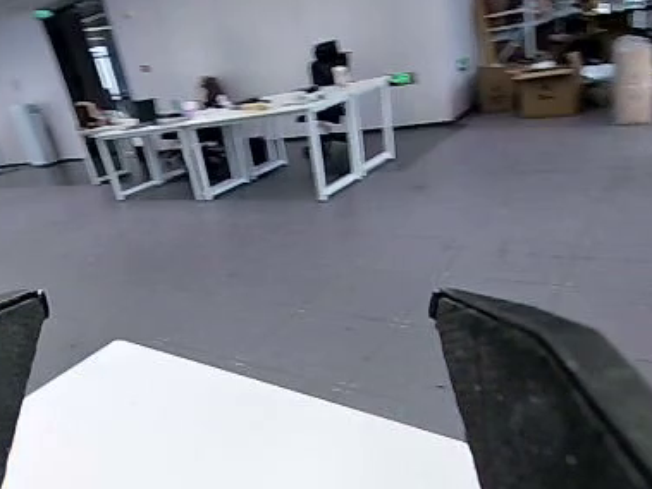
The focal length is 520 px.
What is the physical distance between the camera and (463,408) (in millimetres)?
92

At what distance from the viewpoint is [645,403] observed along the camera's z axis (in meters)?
0.06

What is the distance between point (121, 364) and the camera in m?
0.71

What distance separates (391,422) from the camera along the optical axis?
536 millimetres
